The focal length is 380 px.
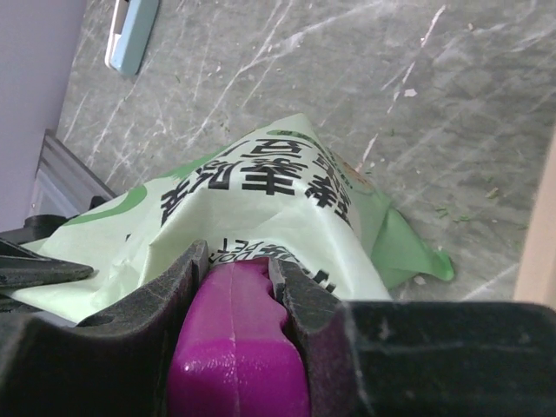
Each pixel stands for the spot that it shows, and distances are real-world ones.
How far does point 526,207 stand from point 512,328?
25.8cm

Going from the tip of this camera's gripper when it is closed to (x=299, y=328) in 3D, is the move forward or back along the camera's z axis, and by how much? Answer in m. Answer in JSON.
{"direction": "back", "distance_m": 0.115}

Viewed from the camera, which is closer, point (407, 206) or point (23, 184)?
point (407, 206)

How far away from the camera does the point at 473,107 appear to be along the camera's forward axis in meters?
0.27

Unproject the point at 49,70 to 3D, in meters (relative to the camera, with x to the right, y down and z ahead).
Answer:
(-0.359, -0.217, 0.567)

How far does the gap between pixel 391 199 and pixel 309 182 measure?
178mm

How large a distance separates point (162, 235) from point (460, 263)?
0.725 ft

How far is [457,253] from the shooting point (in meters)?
0.28

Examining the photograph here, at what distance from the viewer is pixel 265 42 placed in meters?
0.36

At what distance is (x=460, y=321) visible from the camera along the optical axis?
1.40 inches

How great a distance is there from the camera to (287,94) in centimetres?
35.1

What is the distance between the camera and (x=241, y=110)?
382 mm

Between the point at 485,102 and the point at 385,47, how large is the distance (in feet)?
0.28

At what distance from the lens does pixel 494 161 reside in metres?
0.26

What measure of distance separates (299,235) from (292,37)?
27.1cm

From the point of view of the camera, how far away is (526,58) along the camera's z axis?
0.25 meters

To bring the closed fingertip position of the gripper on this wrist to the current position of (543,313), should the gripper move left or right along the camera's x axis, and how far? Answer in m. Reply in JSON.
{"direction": "right", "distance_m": 0.040}

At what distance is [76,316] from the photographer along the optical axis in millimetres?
138

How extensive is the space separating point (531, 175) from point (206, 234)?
221mm

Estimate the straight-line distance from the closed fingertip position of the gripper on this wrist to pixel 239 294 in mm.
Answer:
57

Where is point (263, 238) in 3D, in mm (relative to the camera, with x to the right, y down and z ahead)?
(-5, 11, 139)

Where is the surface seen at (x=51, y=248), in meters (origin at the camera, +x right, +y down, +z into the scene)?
(-0.126, 0.022, 0.201)

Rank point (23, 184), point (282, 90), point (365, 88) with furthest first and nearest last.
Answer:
point (23, 184), point (282, 90), point (365, 88)

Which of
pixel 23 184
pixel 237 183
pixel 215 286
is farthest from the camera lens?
pixel 23 184

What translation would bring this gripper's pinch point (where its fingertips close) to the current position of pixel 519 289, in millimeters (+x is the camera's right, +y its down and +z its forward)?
(127, 20, 33)

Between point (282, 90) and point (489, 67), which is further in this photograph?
point (282, 90)

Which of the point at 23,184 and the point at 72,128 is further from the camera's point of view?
the point at 23,184
